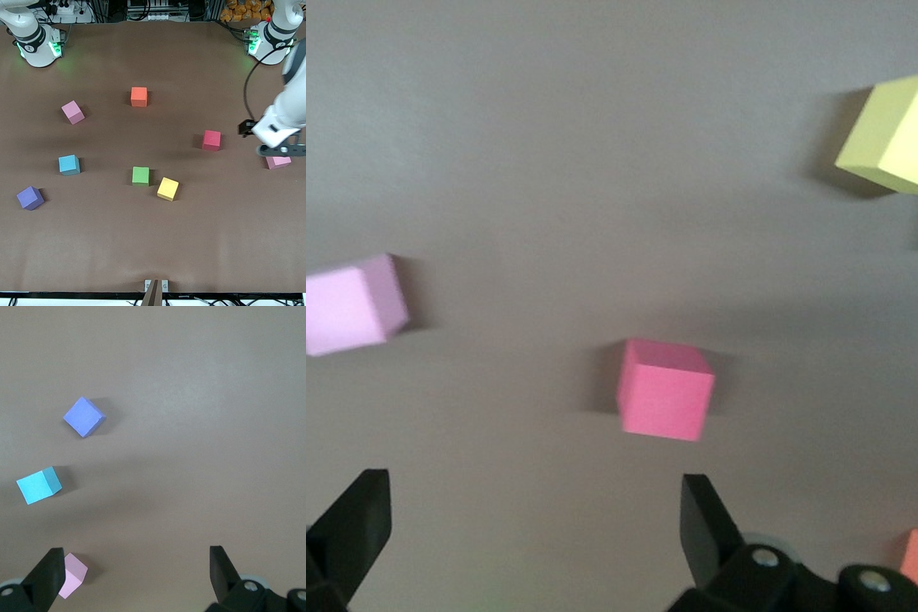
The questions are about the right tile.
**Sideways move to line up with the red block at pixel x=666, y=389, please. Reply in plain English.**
Measured sideways from the fingers, the position of the red block at pixel x=666, y=389 is 8.6cm to the right.

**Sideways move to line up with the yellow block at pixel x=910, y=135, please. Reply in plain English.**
Measured sideways from the fingers, the position of the yellow block at pixel x=910, y=135 is 23.8cm to the right.

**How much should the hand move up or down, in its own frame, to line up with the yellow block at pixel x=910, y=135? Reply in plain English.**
On the wrist cam picture, the yellow block at pixel x=910, y=135 is away from where the fingers aim, vertically, by 16.4cm up.

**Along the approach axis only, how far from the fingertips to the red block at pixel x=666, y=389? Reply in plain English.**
The red block at pixel x=666, y=389 lies ahead of the gripper tips, along the gripper axis, by 21.9cm.

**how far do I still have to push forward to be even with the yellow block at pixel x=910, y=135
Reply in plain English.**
In the gripper's forward direction, the gap from the tips to the yellow block at pixel x=910, y=135 measures 17.6cm.

